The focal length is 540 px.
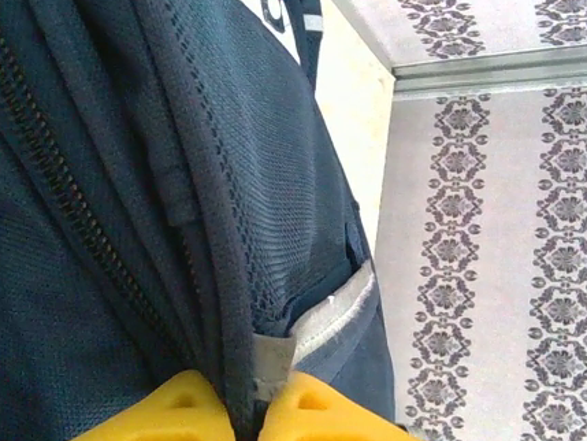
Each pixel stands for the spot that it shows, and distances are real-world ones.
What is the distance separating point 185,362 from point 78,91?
4.8 centimetres

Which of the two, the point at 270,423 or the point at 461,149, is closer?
the point at 270,423

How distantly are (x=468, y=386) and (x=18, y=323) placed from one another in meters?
0.66

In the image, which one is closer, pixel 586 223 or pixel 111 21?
pixel 111 21

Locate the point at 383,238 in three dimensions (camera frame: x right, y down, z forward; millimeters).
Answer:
(124, 25, 763)

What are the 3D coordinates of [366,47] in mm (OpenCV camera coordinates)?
(83, -201, 630)

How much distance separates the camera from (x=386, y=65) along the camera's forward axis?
73.4 cm

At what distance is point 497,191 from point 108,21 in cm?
69.3

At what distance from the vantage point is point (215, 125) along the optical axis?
0.08m

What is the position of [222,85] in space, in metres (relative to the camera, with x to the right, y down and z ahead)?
(-0.011, -0.021, 0.083)

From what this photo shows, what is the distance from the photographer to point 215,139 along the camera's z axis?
0.08 metres

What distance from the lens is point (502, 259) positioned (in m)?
0.69

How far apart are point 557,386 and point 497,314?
0.324 feet

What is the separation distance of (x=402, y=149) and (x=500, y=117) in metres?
0.13

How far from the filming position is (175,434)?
7.1 cm

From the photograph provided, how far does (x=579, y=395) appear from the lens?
24.45 inches

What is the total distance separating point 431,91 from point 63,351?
73.8cm

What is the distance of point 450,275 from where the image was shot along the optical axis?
2.335 feet

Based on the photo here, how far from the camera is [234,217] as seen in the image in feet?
0.26

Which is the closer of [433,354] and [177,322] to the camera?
[177,322]

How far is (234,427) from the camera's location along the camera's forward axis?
0.243 feet
